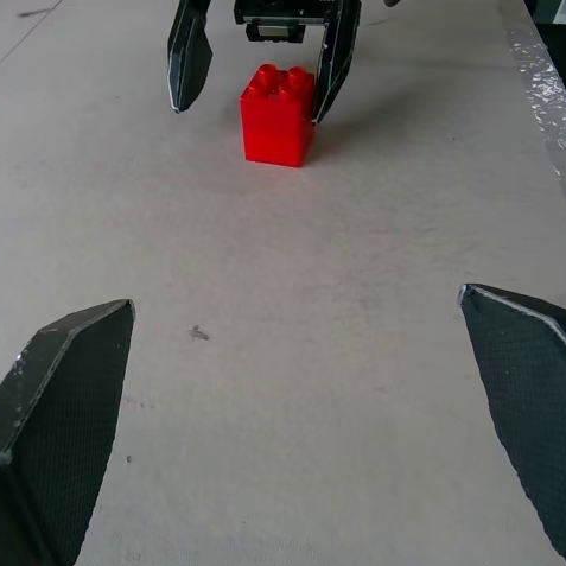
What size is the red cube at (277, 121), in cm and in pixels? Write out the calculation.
Physical size ≈ 4.7 cm
Edges: (277, 68), (277, 163)
Apparent size = 163 - 68 = 95 px
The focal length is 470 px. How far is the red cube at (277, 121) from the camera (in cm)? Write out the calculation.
Depth = focal length × physical size / apparent size = 470 × 4.7 / 95 = 23.3 cm
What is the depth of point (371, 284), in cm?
19.8
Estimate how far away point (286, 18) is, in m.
0.264
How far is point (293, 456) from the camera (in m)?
0.156
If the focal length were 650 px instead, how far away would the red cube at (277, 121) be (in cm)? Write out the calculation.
Depth = focal length × physical size / apparent size = 650 × 4.7 / 95 = 32.2 cm
